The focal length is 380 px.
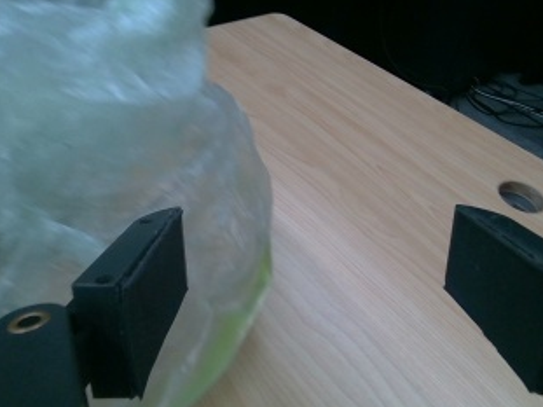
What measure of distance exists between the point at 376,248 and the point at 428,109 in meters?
0.27

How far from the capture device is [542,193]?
0.41m

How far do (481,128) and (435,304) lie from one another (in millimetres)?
292

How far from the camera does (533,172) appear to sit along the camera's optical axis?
0.43 meters

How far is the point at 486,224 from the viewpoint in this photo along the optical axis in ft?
0.27

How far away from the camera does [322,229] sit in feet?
1.18

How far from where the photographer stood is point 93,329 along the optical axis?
6.6cm

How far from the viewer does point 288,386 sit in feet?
0.86

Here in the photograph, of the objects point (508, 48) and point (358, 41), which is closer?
point (358, 41)

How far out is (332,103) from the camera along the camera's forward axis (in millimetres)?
515

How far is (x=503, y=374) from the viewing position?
272 mm

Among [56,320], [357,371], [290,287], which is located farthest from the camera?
[290,287]

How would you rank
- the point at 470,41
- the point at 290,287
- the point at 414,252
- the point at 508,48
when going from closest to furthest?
the point at 290,287
the point at 414,252
the point at 470,41
the point at 508,48

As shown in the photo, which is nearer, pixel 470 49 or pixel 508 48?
pixel 470 49

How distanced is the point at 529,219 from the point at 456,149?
11.9 cm

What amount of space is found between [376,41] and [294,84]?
1.20m

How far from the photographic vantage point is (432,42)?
1487mm

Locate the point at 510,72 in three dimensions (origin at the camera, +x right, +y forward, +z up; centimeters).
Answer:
(127.3, 197.4, 69.7)

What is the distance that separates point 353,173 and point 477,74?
1687 millimetres

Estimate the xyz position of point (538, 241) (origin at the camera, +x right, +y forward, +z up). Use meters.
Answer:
(0.055, 0.076, -0.008)

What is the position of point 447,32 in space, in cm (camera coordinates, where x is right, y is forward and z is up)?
(68.2, 144.1, 66.2)

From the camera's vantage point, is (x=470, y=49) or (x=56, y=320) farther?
(x=470, y=49)

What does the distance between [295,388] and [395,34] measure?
1.57 metres
